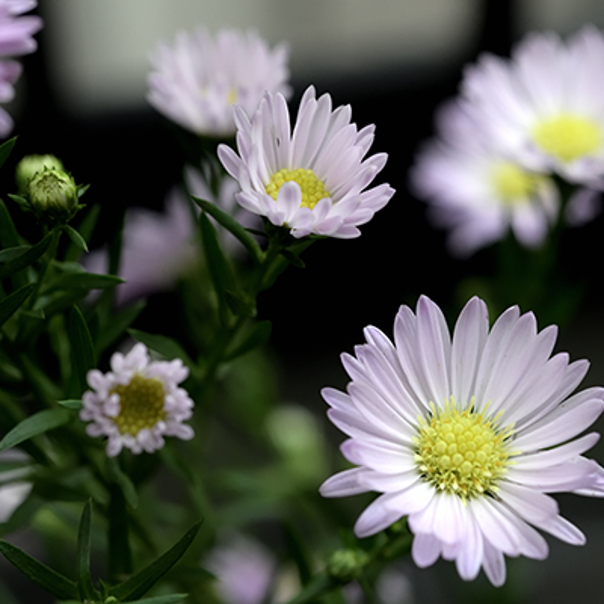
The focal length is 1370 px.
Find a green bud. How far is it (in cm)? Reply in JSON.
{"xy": [53, 195], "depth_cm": 13.8}
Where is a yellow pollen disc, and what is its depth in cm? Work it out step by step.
Pixel: (462, 450)
Edges: (419, 420), (505, 474)
Size in the image = √((505 − 419)² + (474 − 420)²) = 102 px
Actual size ≈ 1.1 cm
Distance from the camera = focal length × actual size / size in the image = 1370 × 1.1 / 102 = 14.8 cm
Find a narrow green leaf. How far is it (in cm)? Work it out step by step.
Pixel: (85, 556)
Edges: (85, 503), (86, 600)
Size in the image = √((86 − 85)² + (600 − 503)²) = 97 px
Actual size ≈ 1.0 cm
Distance from the camera = focal length × actual size / size in the image = 1370 × 1.0 / 97 = 14.1 cm
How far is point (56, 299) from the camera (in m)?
0.15
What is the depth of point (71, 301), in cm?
14.9
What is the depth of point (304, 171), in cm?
14.2
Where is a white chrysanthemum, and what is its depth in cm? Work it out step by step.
Pixel: (465, 437)
Edges: (360, 346), (583, 536)
Size in the image = √((583 − 360)² + (536 − 346)²) = 293 px
Actual size ≈ 3.0 cm
Distance from the camera = focal length × actual size / size in the image = 1370 × 3.0 / 293 = 14.0 cm
